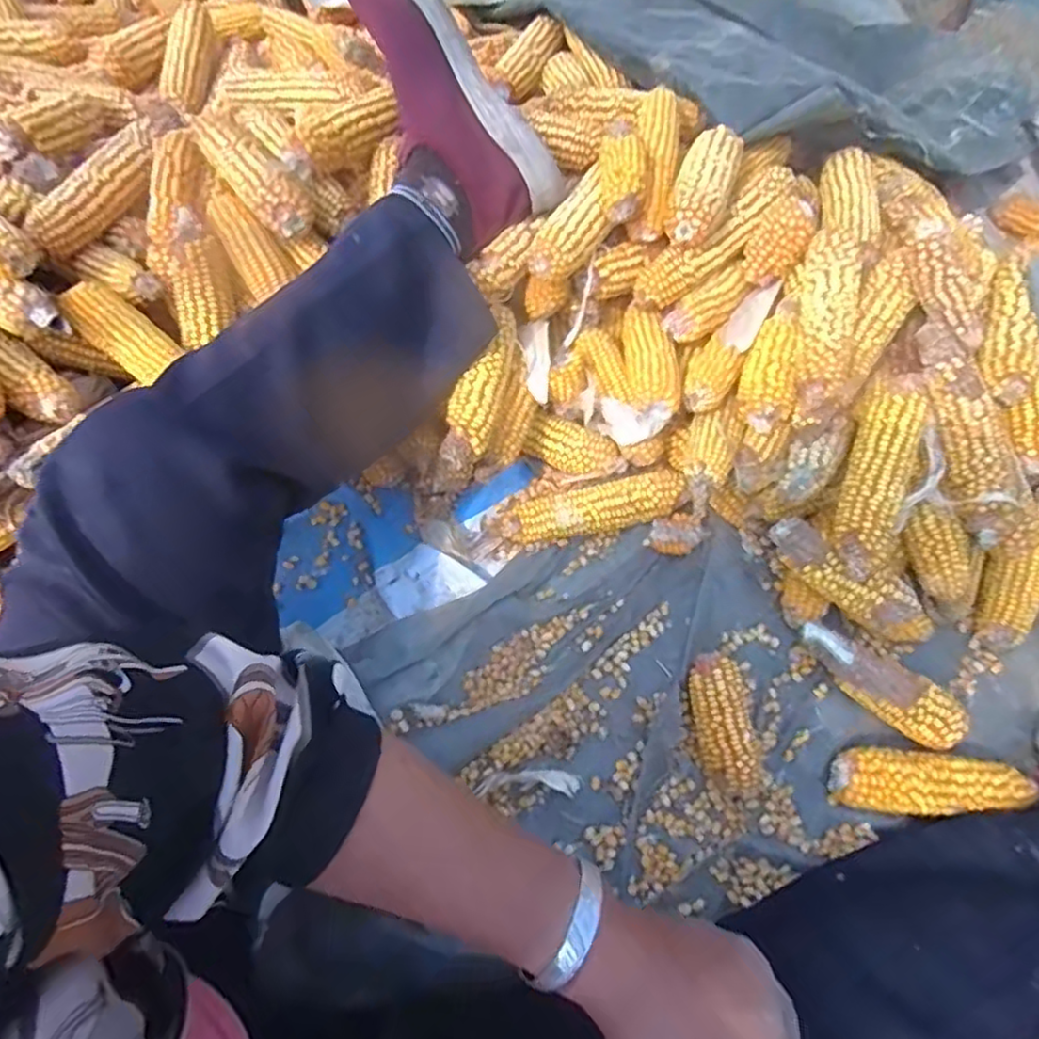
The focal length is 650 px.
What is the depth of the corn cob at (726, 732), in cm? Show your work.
Opposite edges: (707, 654), (738, 795)
Physical span: about 12.8 cm
Span in pixels = sqrt((738 - 707)^2 + (795 - 654)^2) = 144 px
Distance = focal length * physical span / span in pixels = 650 * 12.8 / 144 = 57.8 cm
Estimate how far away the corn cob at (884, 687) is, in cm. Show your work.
Opposite edges: (799, 629), (964, 739)
Physical span: about 17.8 cm
Span in pixels = sqrt((964 - 799)^2 + (739 - 629)^2) = 198 px
Distance = focal length * physical span / span in pixels = 650 * 17.8 / 198 = 58.4 cm
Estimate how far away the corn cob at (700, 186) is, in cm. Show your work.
Opposite edges: (723, 125), (685, 246)
Physical span: about 11.9 cm
Span in pixels = sqrt((723 - 685)^2 + (246 - 125)^2) = 127 px
Distance = focal length * physical span / span in pixels = 650 * 11.9 / 127 = 60.9 cm
